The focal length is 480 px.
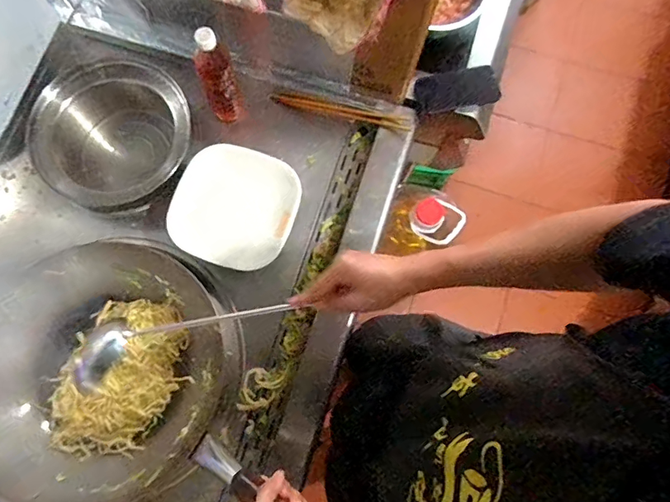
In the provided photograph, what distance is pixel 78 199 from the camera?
0.948 m

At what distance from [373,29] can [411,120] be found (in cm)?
27.5

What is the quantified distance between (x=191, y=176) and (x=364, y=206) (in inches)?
13.15

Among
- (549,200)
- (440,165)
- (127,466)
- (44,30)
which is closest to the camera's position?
(127,466)

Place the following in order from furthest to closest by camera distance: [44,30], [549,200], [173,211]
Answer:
[549,200], [44,30], [173,211]

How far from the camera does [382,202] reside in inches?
36.77

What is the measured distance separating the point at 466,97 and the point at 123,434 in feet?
3.022

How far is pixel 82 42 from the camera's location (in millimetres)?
997

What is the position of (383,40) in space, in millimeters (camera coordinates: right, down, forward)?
(87, -377, 861)

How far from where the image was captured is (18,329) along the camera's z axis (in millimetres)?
766

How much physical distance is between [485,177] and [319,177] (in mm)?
1027

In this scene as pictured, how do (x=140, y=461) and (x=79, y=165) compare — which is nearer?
(x=140, y=461)

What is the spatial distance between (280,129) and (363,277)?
576 millimetres

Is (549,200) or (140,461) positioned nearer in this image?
(140,461)

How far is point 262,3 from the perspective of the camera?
75.7cm

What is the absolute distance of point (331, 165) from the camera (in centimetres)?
102.4

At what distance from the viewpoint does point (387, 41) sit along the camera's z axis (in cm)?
85.9

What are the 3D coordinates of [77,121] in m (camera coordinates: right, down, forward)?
(-0.552, -0.277, 0.995)

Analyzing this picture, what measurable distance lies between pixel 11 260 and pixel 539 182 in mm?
1737

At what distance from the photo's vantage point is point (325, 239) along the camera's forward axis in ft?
3.175

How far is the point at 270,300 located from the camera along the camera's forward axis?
38.68 inches

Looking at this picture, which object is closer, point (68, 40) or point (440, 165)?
point (68, 40)

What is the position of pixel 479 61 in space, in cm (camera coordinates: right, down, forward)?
(39.6, -52.1, 133.5)
